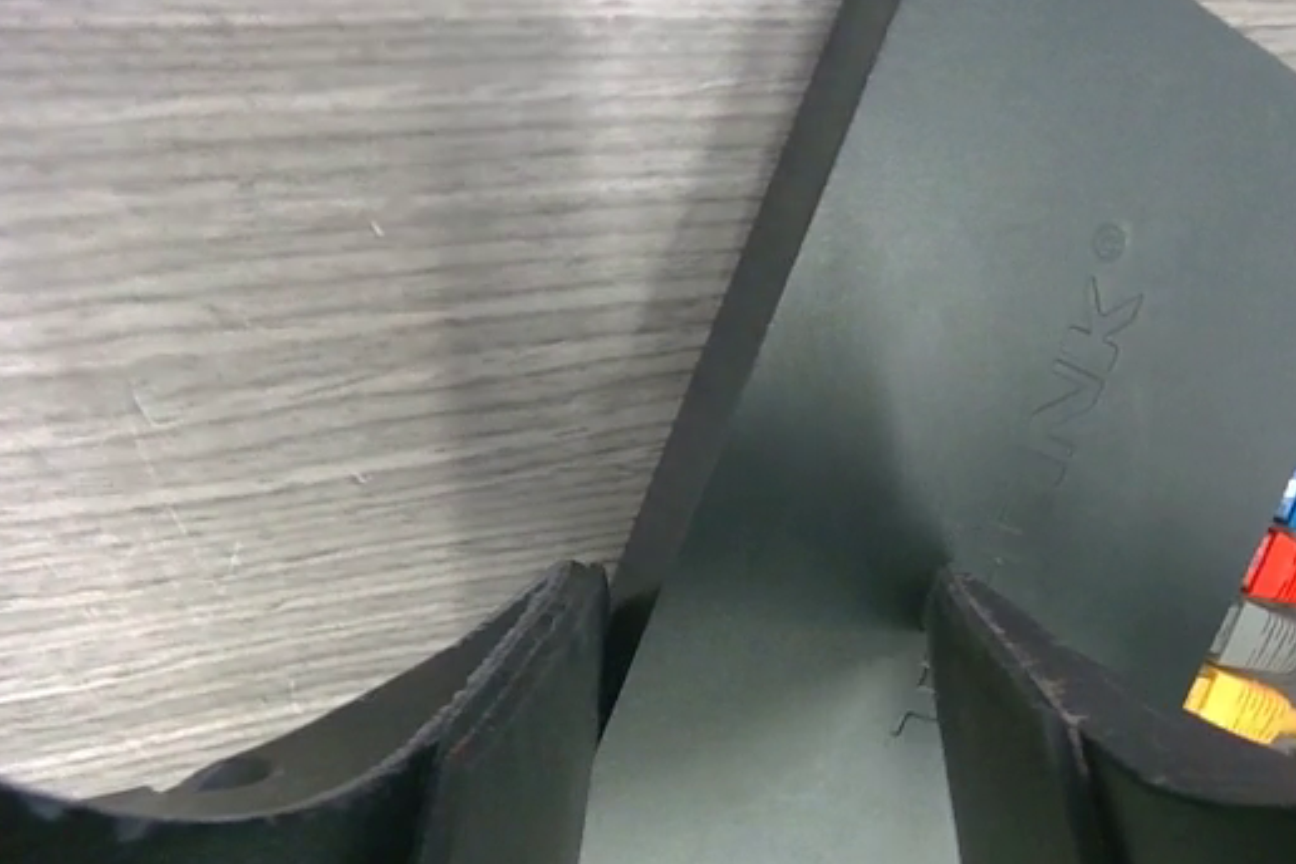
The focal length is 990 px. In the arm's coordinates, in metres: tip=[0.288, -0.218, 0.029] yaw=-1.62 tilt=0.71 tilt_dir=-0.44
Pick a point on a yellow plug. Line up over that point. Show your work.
Yellow plug: at (1247, 707)
Going straight down, the gripper lands at: (766, 593)
Error right in the picture ≈ 0.098 m
Error up in the picture ≈ -0.035 m
Picture right, in the arm's axes = (cos(yaw), sin(yaw)) = (cos(-1.62), sin(-1.62)) = (-0.049, -0.999)
Picture up, in the arm's axes = (-sin(yaw), cos(yaw)) = (0.999, -0.049)
Move = error right · picture right + error up · picture up = 0.098 · (-0.049, -0.999) + (-0.035) · (0.999, -0.049) = (-0.040, -0.096) m
Target = tip + move = (0.288, -0.218) + (-0.040, -0.096) = (0.248, -0.314) m
Distance to move = √((-0.040)² + (-0.096)²) = 0.104 m
Already lined up (within 0.02 m)? 0.104 ≥ 0.02, so no
